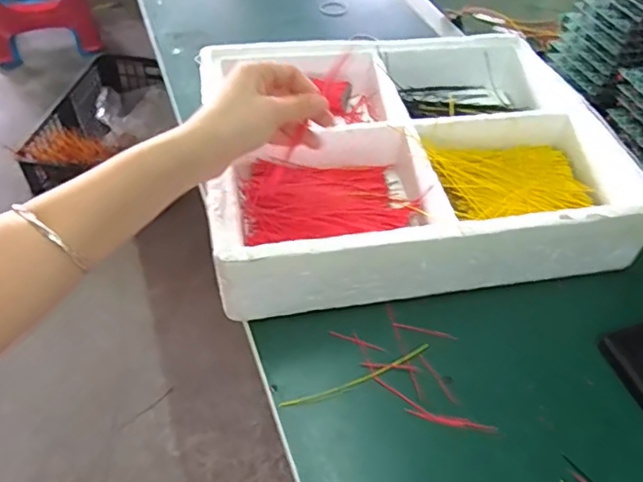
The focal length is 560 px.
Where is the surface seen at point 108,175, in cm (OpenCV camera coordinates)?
(-13.6, -4.2, 36.4)

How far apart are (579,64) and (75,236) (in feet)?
2.154

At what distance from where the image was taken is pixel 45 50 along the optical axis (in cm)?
219.0

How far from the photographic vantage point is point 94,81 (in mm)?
1941

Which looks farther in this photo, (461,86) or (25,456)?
(25,456)

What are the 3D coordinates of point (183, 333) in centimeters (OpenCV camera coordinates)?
(-31.6, 21.3, 130.2)

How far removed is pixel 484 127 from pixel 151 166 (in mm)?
332

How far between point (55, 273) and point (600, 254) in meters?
0.434

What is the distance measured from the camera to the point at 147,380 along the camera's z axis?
124.7cm

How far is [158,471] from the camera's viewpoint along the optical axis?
1126 mm

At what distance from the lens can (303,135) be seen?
459 millimetres

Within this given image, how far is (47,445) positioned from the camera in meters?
1.151

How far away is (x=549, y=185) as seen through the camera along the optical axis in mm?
518

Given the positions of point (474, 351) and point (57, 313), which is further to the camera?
point (57, 313)

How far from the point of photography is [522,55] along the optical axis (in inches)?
25.30

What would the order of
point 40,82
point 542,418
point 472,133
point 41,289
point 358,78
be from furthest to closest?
point 40,82, point 358,78, point 472,133, point 542,418, point 41,289

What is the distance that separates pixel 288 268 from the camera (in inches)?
16.69

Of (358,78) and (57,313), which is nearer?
(358,78)

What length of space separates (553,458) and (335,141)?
12.82 inches

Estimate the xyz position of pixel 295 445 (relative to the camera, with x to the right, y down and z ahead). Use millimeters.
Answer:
(-18, 145, 398)

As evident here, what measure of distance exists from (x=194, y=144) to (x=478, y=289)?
270mm

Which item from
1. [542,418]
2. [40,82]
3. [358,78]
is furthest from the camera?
[40,82]

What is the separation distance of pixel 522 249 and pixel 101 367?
1064 millimetres
